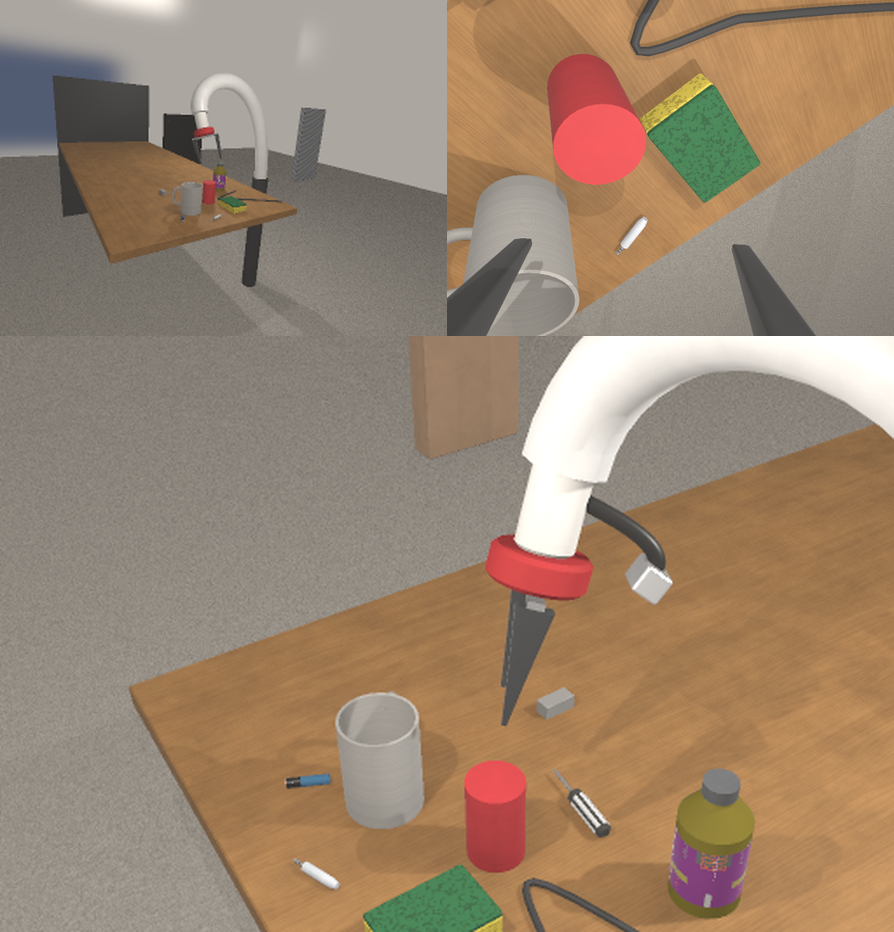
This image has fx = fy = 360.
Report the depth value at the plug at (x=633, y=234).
approx. 374 millimeters
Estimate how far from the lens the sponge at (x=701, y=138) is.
approx. 304 millimeters
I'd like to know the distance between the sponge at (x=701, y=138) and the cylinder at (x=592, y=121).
approx. 122 millimeters
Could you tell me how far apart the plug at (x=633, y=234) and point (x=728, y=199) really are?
approx. 110 millimeters
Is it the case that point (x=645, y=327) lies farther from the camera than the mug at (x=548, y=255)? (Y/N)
Y
